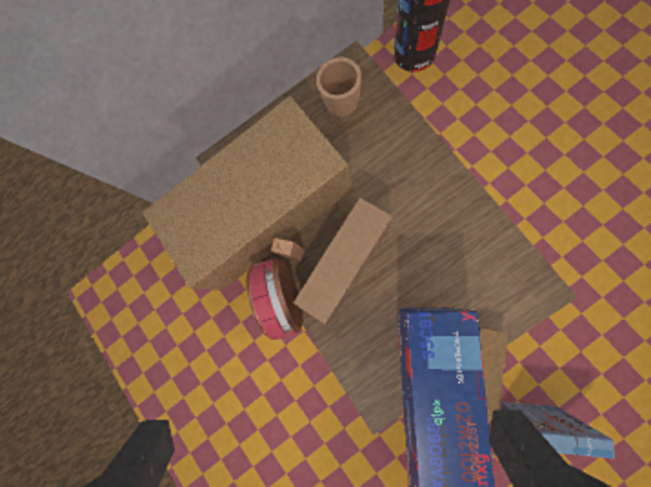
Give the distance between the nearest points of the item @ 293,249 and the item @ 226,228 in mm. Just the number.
6

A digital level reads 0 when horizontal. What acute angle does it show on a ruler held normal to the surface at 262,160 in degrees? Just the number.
90

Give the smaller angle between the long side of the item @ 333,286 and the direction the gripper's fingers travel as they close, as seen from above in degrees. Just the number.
55

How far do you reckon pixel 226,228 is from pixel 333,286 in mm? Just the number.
126

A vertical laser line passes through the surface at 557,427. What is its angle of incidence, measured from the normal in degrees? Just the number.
89

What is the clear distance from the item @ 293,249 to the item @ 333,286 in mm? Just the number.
30

